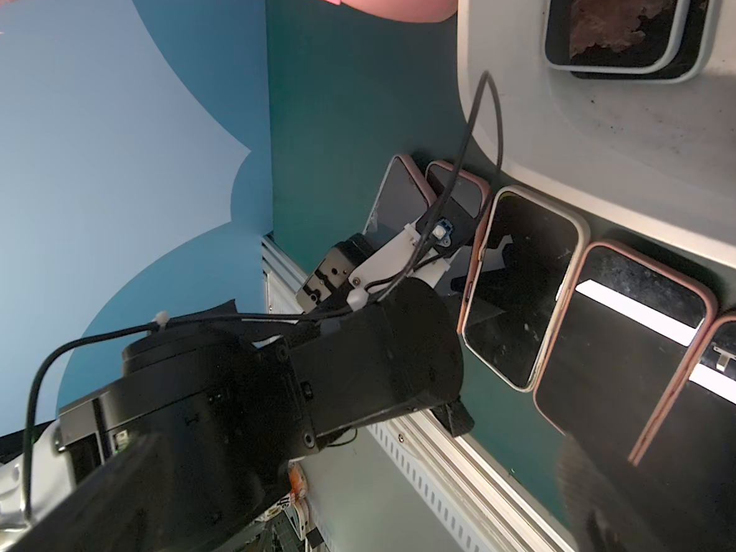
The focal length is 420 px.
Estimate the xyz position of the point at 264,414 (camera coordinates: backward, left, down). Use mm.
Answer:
(-187, 45, 55)

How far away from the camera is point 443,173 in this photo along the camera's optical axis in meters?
0.369

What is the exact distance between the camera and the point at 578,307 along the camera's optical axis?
0.986ft

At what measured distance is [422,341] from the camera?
172mm

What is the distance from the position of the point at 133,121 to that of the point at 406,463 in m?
0.567

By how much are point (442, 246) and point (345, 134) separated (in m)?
0.272

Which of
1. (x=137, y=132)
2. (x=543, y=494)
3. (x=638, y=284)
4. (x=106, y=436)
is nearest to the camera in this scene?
(x=106, y=436)

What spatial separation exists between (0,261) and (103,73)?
0.281m

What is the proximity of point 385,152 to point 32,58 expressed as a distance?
45.4 cm

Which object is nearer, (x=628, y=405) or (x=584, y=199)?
(x=584, y=199)

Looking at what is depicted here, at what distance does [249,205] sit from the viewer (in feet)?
2.383

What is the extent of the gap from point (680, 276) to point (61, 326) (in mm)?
774

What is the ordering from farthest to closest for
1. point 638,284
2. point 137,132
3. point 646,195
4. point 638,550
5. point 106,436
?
1. point 137,132
2. point 638,284
3. point 646,195
4. point 106,436
5. point 638,550

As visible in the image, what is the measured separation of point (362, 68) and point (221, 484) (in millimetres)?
395

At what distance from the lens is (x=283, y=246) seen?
27.62 inches

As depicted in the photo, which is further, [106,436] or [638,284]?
[638,284]

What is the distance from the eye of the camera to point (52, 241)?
0.583 meters

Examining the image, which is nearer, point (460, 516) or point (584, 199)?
point (584, 199)

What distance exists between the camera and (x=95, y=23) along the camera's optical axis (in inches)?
19.58

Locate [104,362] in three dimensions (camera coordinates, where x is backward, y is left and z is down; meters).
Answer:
(-0.700, 0.444, 0.133)

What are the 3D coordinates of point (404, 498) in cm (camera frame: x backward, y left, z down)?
(-55.6, -4.5, 25.8)

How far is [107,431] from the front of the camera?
0.509ft

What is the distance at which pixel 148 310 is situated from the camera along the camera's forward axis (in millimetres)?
715
